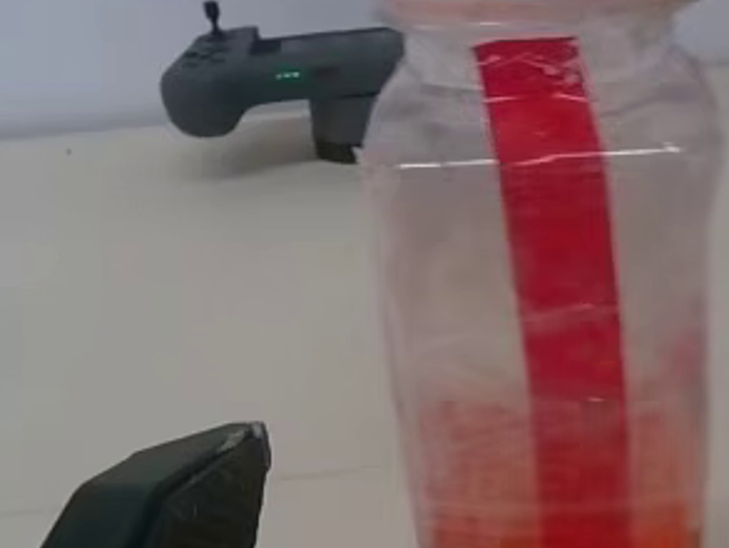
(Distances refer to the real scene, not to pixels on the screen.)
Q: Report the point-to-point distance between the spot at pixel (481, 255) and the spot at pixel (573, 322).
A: 1.5 centimetres.
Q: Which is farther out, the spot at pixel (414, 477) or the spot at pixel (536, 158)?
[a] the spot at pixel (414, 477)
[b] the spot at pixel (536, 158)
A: [a] the spot at pixel (414, 477)
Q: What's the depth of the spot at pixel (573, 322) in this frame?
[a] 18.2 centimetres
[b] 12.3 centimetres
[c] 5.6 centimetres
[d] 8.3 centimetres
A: [b] 12.3 centimetres
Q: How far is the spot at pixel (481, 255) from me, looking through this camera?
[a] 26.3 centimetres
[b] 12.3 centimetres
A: [b] 12.3 centimetres
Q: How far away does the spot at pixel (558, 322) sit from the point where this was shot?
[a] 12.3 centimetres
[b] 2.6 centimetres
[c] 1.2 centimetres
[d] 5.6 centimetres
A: [a] 12.3 centimetres
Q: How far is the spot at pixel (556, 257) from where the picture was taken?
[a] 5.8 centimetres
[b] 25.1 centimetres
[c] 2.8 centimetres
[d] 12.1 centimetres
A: [d] 12.1 centimetres
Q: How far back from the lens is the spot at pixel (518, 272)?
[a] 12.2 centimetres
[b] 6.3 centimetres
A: [a] 12.2 centimetres
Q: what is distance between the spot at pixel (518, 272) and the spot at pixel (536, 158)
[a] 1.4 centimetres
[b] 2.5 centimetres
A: [a] 1.4 centimetres
